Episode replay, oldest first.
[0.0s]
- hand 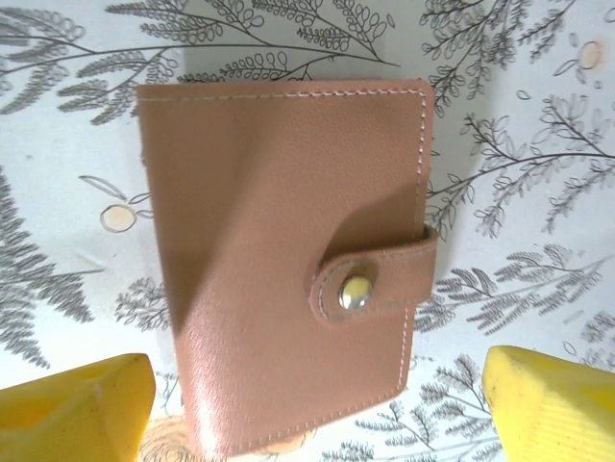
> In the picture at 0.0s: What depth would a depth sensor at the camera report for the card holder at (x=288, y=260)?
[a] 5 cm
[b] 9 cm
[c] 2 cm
[b]
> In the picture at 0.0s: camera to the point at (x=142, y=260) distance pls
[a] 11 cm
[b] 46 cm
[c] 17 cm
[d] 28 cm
[a]
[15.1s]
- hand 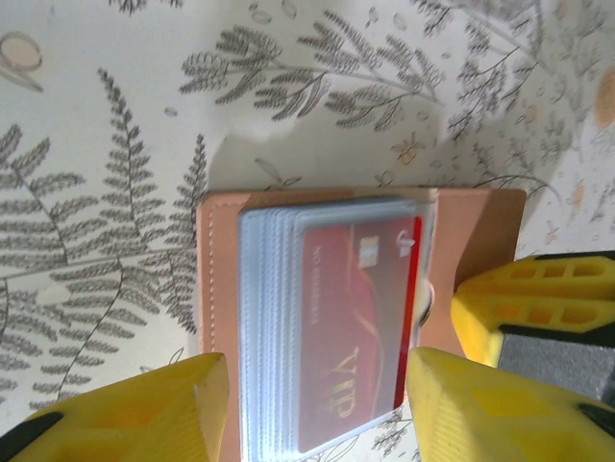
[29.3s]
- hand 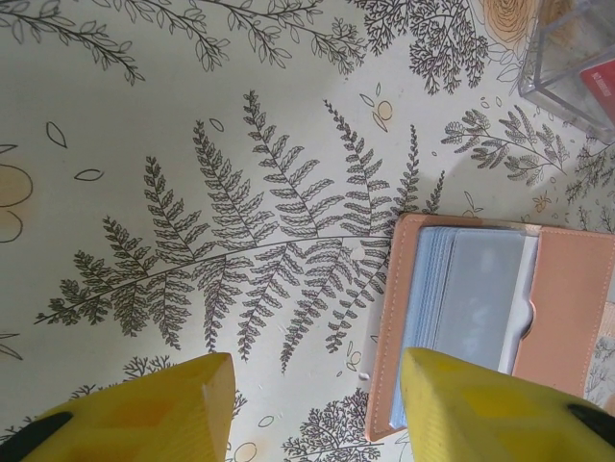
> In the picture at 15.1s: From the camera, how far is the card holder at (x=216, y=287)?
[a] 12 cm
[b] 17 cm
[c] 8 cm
[a]
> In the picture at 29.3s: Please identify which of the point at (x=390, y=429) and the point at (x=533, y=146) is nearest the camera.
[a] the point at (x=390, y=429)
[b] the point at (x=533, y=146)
[a]
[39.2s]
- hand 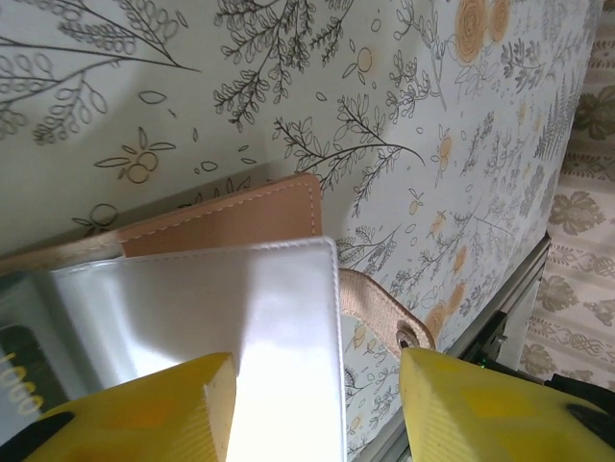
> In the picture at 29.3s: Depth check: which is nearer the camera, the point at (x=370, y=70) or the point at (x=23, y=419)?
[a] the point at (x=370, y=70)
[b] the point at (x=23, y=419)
[b]
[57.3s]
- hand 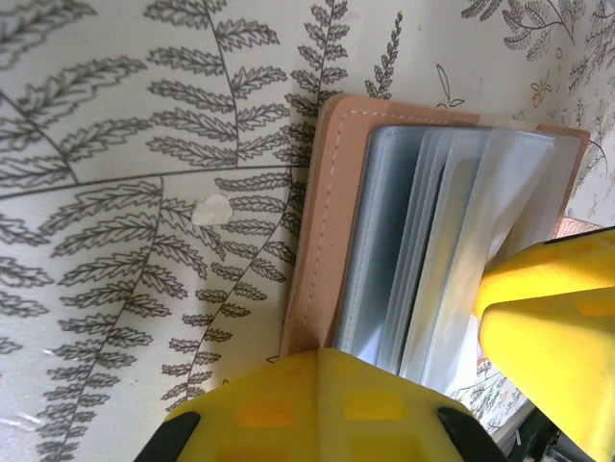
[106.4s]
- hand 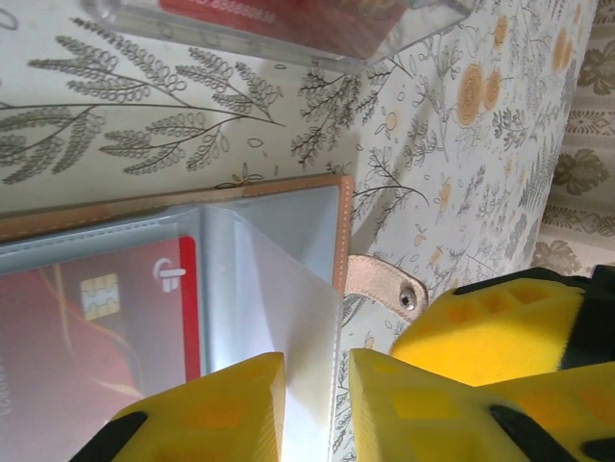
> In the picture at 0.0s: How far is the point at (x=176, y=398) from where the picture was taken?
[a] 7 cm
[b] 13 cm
[b]
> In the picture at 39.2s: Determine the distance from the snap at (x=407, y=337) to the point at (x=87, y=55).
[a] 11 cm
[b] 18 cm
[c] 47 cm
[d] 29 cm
[a]
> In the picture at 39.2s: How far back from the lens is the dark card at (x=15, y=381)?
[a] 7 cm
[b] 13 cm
[a]
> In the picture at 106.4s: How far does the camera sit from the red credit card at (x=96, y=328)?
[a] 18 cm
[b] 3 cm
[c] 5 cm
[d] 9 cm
[d]
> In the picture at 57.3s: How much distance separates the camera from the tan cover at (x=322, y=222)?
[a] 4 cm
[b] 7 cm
[b]
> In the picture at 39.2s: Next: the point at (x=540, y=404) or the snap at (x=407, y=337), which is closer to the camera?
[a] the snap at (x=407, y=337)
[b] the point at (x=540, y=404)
[b]
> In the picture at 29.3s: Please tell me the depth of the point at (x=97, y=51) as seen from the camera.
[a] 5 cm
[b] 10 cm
[b]
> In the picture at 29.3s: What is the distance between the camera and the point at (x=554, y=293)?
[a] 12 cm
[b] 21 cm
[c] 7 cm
[b]
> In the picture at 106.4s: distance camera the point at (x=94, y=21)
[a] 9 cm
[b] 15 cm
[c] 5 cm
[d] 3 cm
[a]
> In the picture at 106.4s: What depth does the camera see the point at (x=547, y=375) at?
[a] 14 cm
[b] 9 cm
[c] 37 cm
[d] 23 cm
[b]
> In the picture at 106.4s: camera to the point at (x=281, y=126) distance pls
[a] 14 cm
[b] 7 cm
[a]
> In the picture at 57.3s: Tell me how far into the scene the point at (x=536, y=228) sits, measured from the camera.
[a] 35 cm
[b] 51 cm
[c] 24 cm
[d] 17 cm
[d]
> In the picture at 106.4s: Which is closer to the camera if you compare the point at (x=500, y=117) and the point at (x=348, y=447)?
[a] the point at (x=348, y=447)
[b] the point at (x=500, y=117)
[a]
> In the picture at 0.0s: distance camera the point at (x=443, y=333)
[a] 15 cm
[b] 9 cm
[a]
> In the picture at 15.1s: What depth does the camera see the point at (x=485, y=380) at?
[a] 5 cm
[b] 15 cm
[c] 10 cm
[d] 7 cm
[d]
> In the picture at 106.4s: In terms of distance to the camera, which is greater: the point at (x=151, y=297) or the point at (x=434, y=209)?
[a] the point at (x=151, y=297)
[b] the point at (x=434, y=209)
[b]
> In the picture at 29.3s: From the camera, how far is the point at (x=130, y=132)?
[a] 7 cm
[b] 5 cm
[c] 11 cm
[c]
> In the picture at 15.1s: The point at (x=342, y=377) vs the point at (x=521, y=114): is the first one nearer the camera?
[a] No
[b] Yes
[b]
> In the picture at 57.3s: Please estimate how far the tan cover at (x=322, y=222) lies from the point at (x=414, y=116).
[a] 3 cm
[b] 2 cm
[a]
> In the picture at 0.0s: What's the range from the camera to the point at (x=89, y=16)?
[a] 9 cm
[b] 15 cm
[a]
